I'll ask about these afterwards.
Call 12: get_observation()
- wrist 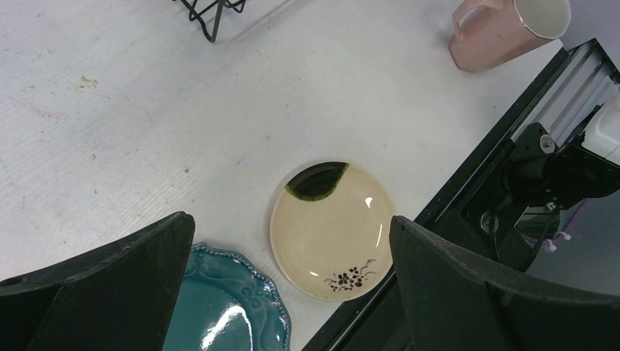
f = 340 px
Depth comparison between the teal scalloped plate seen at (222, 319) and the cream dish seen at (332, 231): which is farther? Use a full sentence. Of the teal scalloped plate seen at (222, 319) and the cream dish seen at (332, 231), the camera is farther from the cream dish.
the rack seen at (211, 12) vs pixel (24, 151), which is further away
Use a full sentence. Of the rack seen at (211, 12) and pixel (24, 151), the more remote from the camera is the rack seen at (211, 12).
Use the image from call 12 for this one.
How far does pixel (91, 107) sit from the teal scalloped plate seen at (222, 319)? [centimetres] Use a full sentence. The real-world distance between the teal scalloped plate seen at (222, 319) and pixel (91, 107) is approximately 24.5 centimetres.
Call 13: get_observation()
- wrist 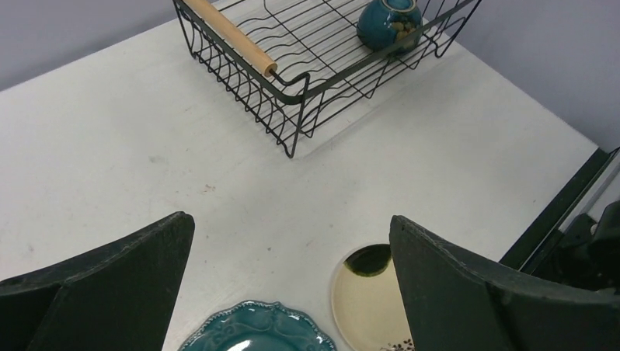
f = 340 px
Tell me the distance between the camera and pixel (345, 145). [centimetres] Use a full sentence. From the lens, pixel (345, 145) is about 55.1 centimetres away.
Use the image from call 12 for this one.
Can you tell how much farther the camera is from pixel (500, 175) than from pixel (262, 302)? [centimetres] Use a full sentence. From the camera, pixel (500, 175) is more distant than pixel (262, 302) by 13.3 centimetres.
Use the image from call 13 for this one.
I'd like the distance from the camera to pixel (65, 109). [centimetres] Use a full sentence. Pixel (65, 109) has a depth from the camera of 52.5 centimetres.
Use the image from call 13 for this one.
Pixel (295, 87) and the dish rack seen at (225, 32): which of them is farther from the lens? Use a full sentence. For pixel (295, 87) versus the dish rack seen at (225, 32), the deeper object is pixel (295, 87).
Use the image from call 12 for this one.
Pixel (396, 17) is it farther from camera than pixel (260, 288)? Yes
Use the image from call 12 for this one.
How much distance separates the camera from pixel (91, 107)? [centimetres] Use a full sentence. By my estimate, pixel (91, 107) is 32.2 centimetres from the camera.
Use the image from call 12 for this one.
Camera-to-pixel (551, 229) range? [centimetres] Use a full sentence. The camera sees pixel (551, 229) at a depth of 48.4 centimetres.
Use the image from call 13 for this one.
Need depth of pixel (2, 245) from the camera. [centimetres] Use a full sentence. Measured from the camera, pixel (2, 245) is 41.9 centimetres away.
